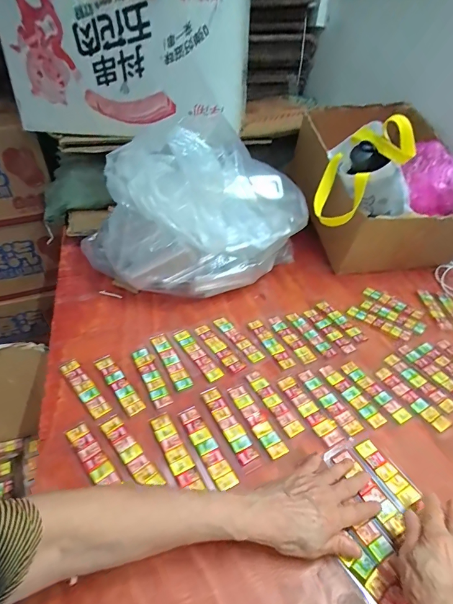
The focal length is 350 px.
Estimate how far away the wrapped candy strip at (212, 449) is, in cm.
45.5
